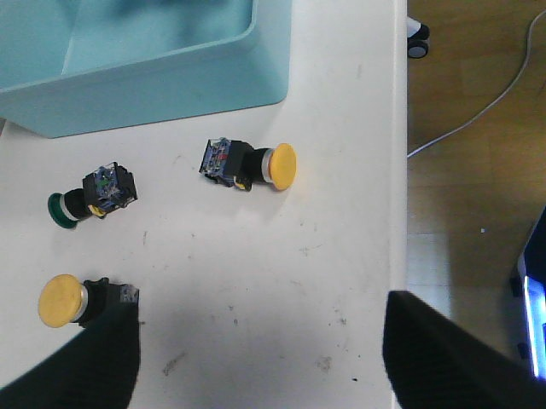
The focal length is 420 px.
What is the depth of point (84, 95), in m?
0.38
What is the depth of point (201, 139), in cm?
40.2
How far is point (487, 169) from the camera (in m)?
1.05
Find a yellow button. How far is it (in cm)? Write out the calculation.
Pixel: (60, 304)
Opposite edges: (60, 275), (60, 326)
Span in pixels = 326 - 275 = 51 px
Physical span ≈ 3.6 cm
Depth = focal length * physical span / span in pixels = 420 * 3.6 / 51 = 29.6 cm
